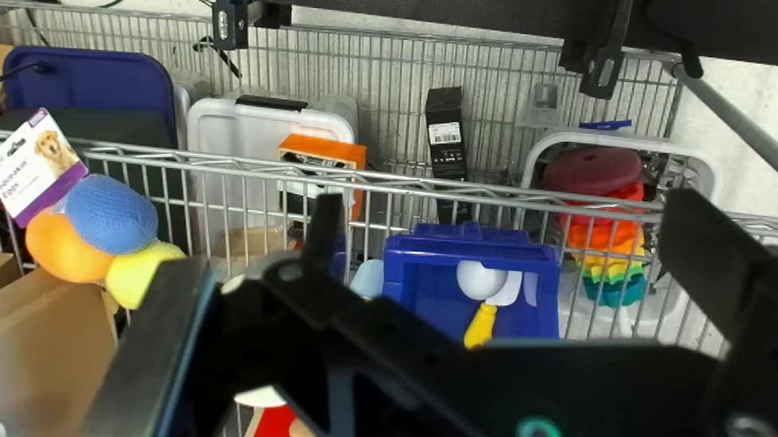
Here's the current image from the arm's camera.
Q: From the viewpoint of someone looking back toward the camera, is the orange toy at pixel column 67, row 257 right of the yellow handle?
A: yes
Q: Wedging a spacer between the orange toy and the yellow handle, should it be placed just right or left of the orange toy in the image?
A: right
